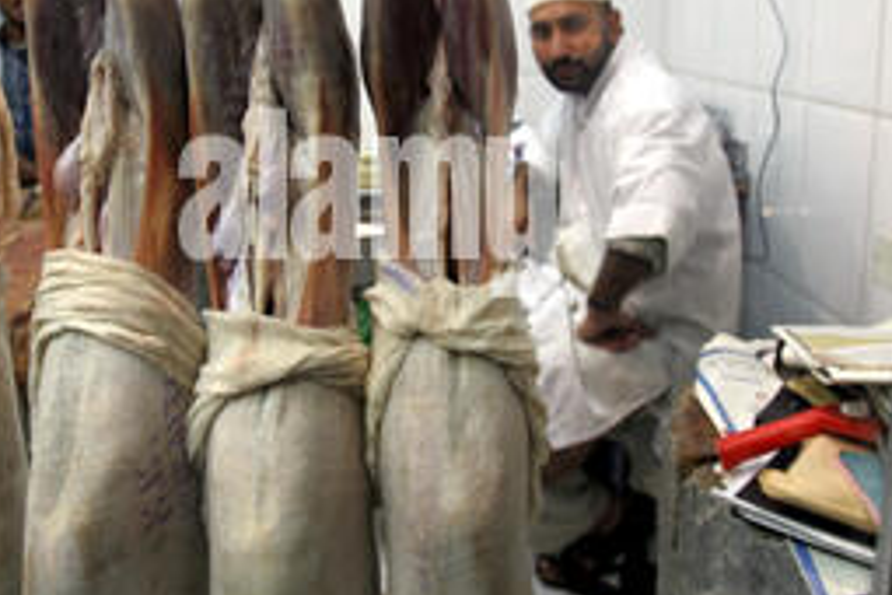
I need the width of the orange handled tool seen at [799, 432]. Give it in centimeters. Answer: 4 cm.
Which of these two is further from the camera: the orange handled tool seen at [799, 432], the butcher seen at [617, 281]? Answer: The butcher.
